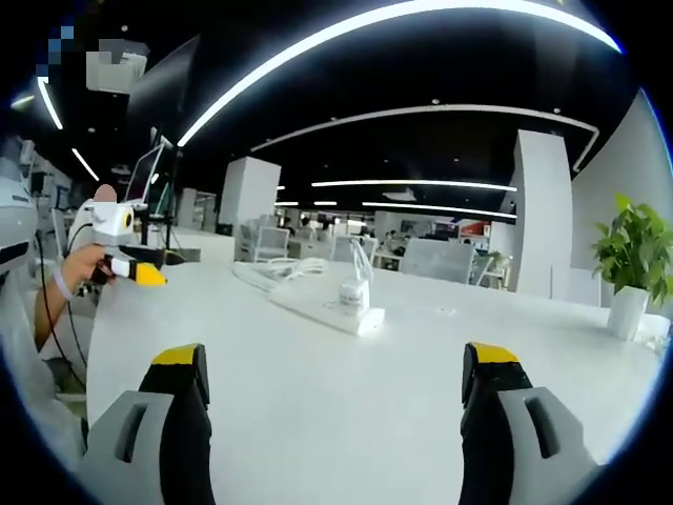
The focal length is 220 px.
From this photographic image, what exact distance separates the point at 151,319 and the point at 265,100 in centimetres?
346.2

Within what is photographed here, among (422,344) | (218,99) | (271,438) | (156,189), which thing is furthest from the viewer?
(218,99)

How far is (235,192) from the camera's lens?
14.457 ft

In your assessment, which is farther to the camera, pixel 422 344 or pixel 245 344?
pixel 422 344

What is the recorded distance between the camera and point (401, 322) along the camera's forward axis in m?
0.386

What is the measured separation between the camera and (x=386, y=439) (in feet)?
0.381

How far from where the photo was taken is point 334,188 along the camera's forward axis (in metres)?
4.854

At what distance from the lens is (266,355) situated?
0.221 m

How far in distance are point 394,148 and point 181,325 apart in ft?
13.035

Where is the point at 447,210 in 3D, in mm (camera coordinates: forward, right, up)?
(4114, 2300, 837)

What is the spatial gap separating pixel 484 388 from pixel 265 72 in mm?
2756

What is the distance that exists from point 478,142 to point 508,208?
6.015 feet

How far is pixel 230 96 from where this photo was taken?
86.19 inches

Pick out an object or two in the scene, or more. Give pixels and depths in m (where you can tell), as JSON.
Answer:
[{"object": "monitor", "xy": [147, 184]}, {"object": "charger", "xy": [353, 296], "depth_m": 0.308}, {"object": "plant", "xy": [631, 262]}]

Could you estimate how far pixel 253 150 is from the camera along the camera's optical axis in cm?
426.5

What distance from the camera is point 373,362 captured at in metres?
0.238

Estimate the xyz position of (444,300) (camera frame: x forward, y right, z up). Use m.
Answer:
(0.600, 0.326, -0.146)

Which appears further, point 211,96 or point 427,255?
point 211,96
